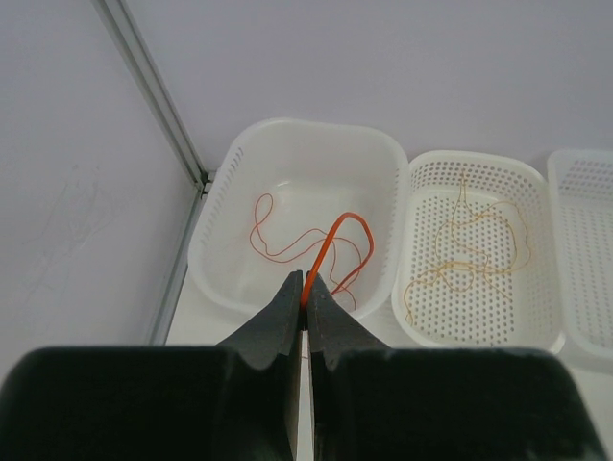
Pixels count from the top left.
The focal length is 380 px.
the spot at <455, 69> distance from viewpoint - 53.5 centimeters
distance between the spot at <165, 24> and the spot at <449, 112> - 44.3 centimeters
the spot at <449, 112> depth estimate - 59.9 centimeters
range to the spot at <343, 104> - 61.5 centimeters
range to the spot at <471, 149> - 66.3 centimeters
